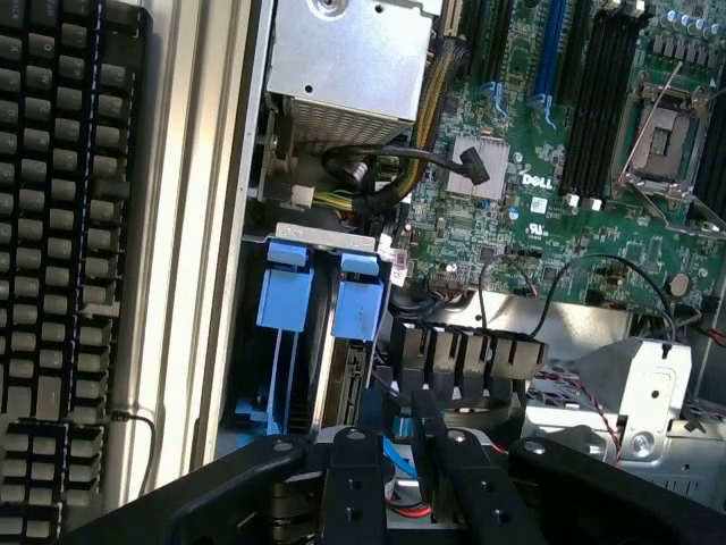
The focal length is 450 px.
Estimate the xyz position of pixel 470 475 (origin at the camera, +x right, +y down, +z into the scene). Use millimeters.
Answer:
(22, 40, 89)

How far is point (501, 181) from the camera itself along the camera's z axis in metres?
0.34

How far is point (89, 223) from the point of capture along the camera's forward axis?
299mm

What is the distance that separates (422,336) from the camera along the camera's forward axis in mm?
284

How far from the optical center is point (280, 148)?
0.22 metres

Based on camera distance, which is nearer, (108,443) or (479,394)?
(479,394)

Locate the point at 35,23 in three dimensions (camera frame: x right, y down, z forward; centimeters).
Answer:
(-20.3, -15.8, 27.5)

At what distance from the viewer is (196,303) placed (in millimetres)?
343

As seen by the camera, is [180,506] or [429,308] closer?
[180,506]

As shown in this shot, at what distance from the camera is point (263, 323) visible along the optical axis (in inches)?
7.87

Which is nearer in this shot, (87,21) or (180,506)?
(180,506)

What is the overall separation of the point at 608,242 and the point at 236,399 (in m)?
0.32

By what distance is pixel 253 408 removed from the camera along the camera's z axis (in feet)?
0.79

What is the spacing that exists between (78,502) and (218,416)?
8.51 inches

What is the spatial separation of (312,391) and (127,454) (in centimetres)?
22.4

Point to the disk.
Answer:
[357, 304]

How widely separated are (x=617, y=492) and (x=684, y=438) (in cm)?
30.5

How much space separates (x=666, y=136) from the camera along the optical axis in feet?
1.22
